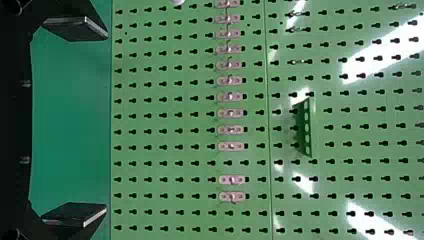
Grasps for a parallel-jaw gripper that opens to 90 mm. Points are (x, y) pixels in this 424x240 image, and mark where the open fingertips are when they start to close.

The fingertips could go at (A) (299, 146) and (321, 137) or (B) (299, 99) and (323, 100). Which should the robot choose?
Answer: A

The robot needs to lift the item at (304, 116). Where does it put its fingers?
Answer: [[297, 120], [321, 118]]

